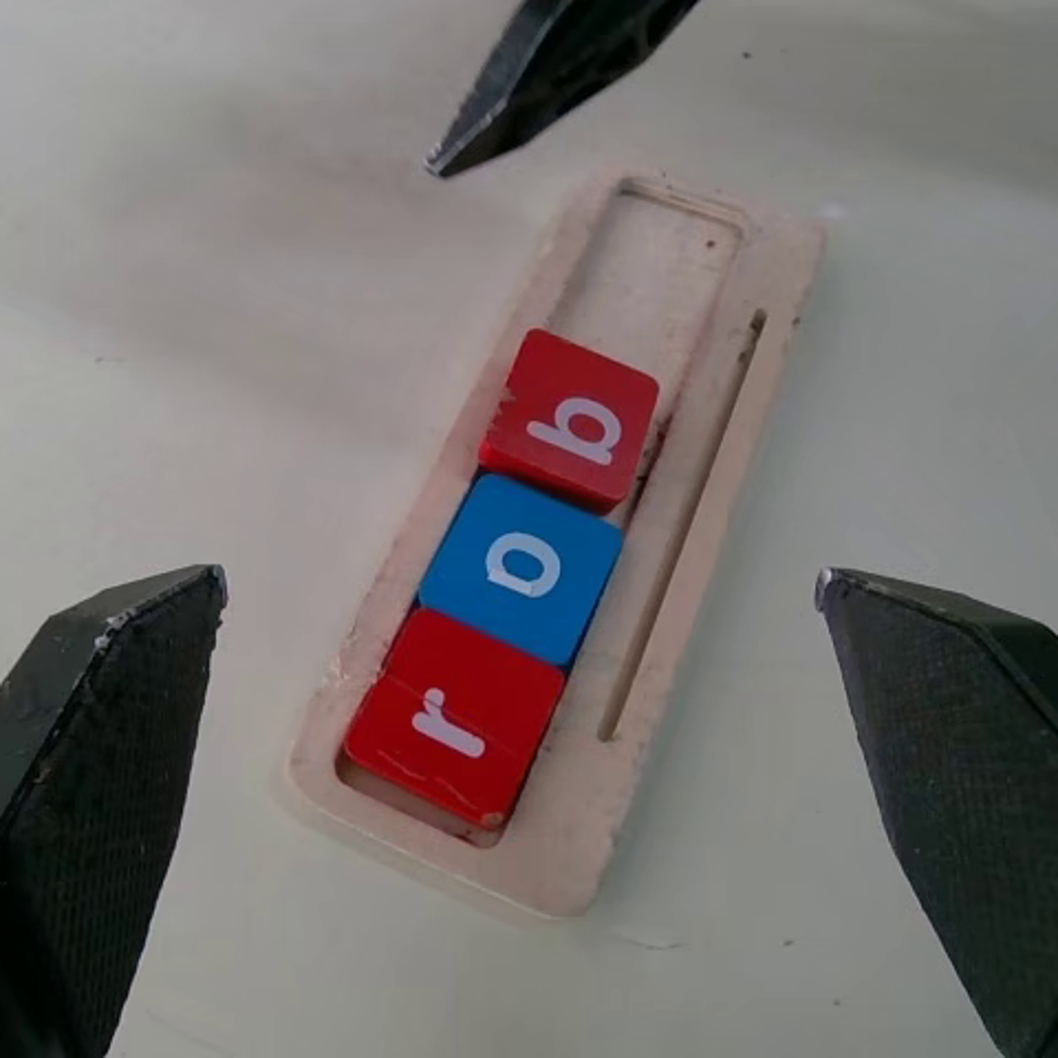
Comparing the red letter block @ (569, 424) with the wooden tray @ (673, 281), is it an error to call the red letter block @ (569, 424) the larger one?
1: yes
2: no

1

Would a sleeve tailored to the wooden tray @ (673, 281) be too loose on the red letter block @ (569, 424)?
1: no
2: yes

2

